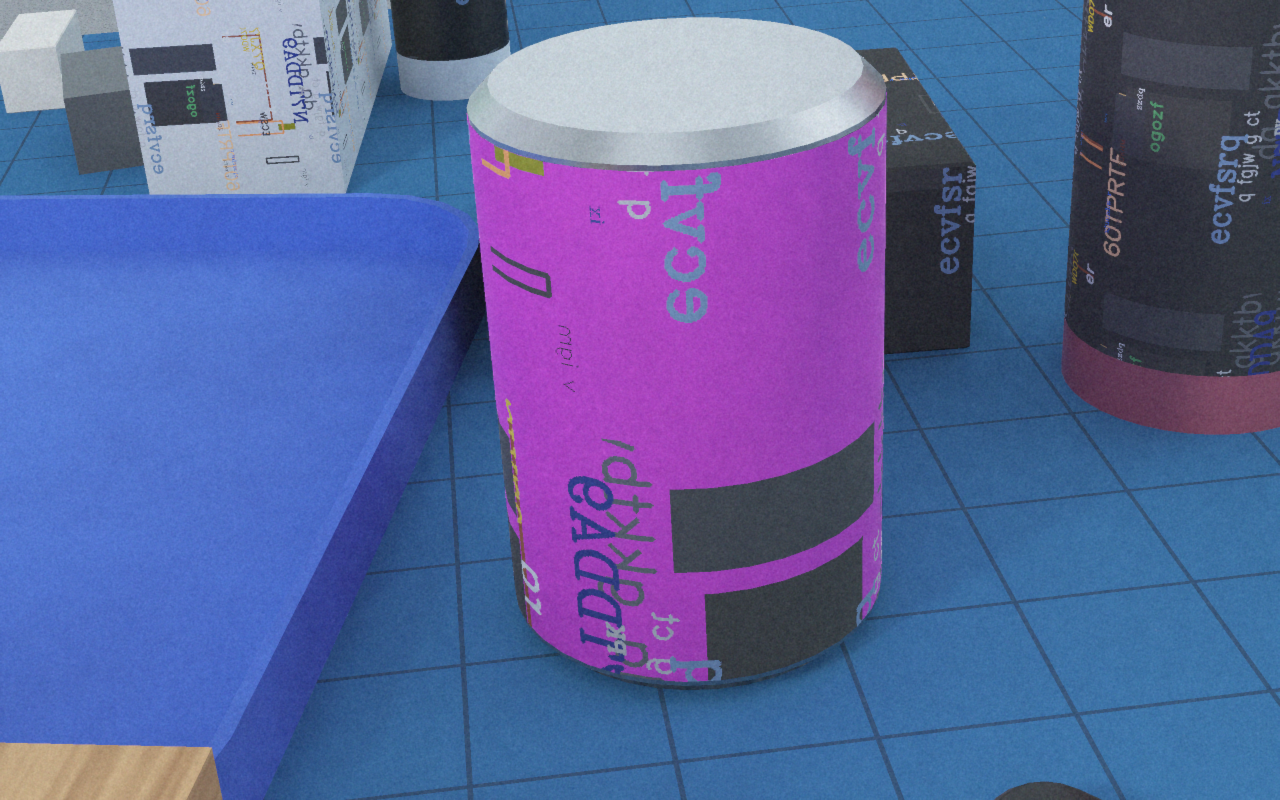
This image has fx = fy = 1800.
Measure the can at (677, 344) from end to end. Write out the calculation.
Actual size ≈ 12.6 cm
Opposite edges: (677, 18), (677, 689)
Apparent size = 689 - 18 = 671 px
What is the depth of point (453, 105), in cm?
65.7
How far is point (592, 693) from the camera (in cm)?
33.9
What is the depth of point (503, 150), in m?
0.30
